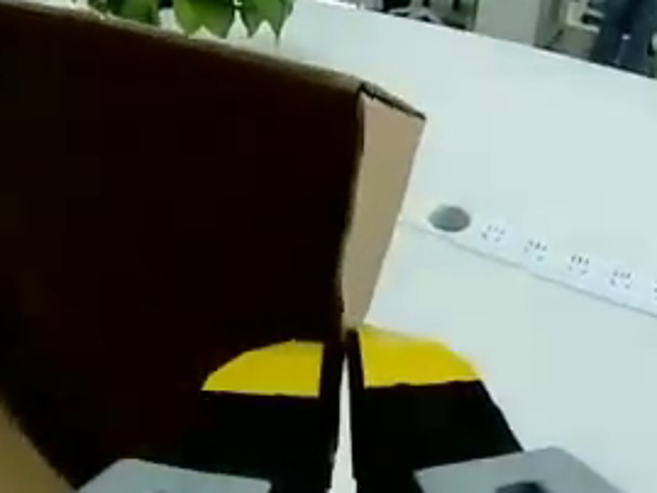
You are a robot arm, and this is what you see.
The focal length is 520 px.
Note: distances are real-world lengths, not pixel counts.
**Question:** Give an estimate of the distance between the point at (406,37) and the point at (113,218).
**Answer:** 33.1 inches

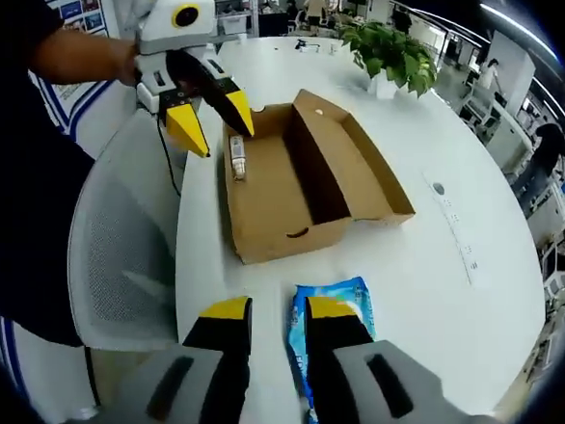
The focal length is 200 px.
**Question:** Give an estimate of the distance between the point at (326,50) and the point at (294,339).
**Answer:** 56.0 inches

